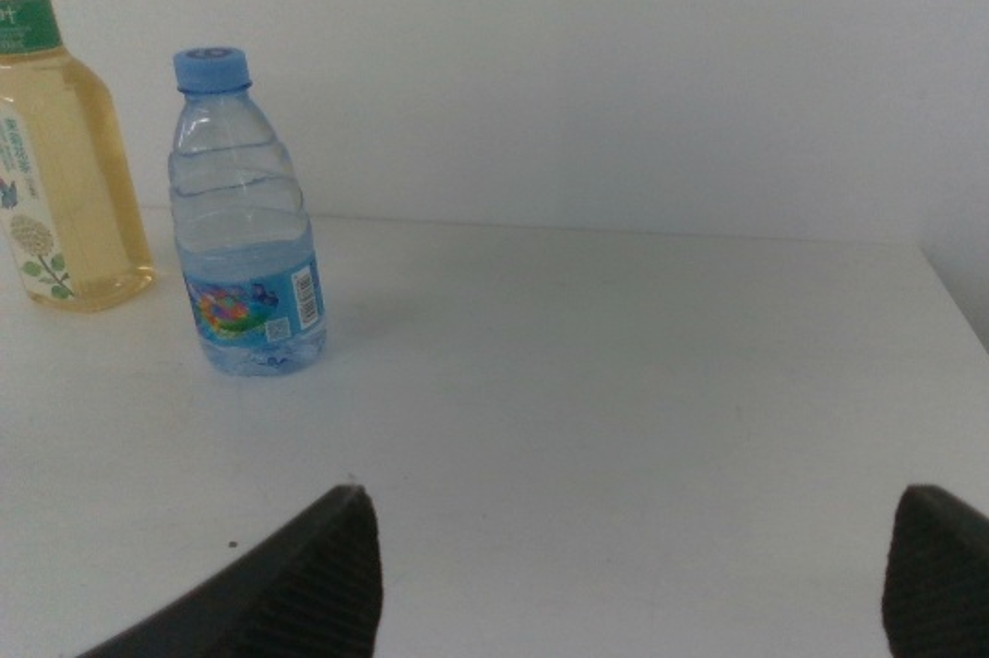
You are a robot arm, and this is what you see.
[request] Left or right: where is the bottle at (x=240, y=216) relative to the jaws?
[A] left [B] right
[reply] [A]
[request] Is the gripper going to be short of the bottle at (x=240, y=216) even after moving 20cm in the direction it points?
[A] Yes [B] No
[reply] [A]
